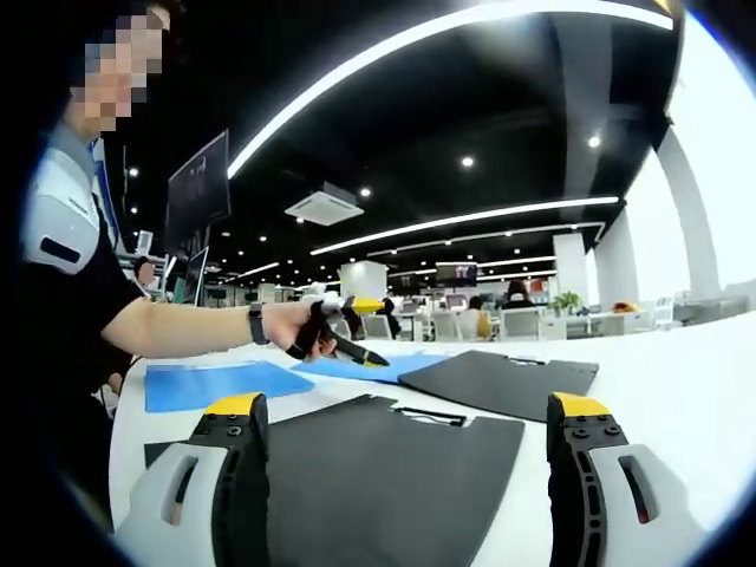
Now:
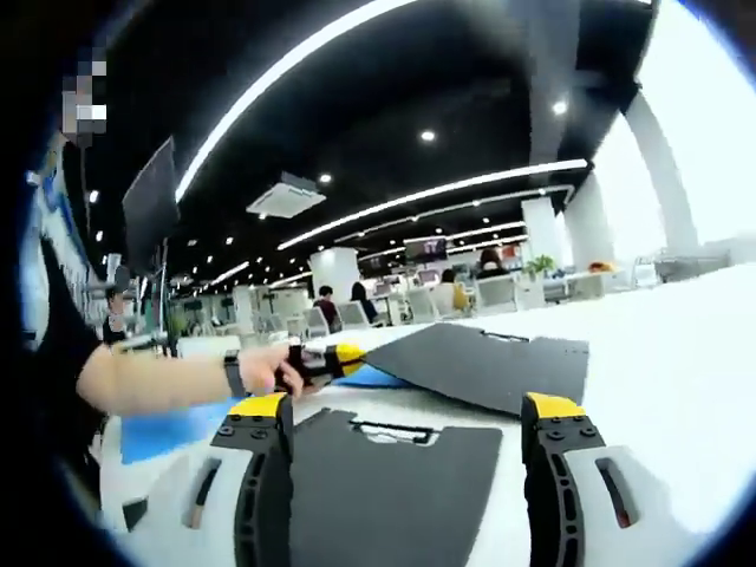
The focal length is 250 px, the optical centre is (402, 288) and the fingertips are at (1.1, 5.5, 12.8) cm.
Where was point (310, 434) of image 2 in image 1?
[348, 415]
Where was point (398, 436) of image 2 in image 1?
[437, 420]
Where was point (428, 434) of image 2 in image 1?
[462, 420]
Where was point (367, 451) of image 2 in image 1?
[405, 432]
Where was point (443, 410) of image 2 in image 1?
[472, 407]
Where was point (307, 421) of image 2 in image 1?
[347, 403]
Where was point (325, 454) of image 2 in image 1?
[360, 433]
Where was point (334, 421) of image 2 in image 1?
[376, 405]
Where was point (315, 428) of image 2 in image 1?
[356, 410]
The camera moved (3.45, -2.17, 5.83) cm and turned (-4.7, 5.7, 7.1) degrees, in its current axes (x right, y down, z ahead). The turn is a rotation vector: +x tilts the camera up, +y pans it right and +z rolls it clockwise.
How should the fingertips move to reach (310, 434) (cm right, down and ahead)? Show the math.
Match in image 1: (348, 415)
Lens distortion: too large to triangulate
Depth by eye ≈ 24.0 cm
Right of the camera ≈ -10.7 cm
Down from the camera ≈ 17.0 cm
From the fingertips = (right, down, depth) − fingertips = (-10.7, 17.0, 24.0) − (1.1, 5.5, 12.8) = (-11.8, 11.5, 11.2) cm
Would closing now pinch that exact spot? no
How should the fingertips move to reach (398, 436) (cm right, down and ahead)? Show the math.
Match in image 1: (437, 420)
Lens distortion: too large to triangulate
Depth by eye ≈ 22.6 cm
Right of the camera ≈ -0.4 cm
Down from the camera ≈ 15.4 cm
From the fingertips = (right, down, depth) − fingertips = (-0.4, 15.4, 22.6) − (1.1, 5.5, 12.8) = (-1.5, 9.9, 9.8) cm
Would closing now pinch that exact spot? no
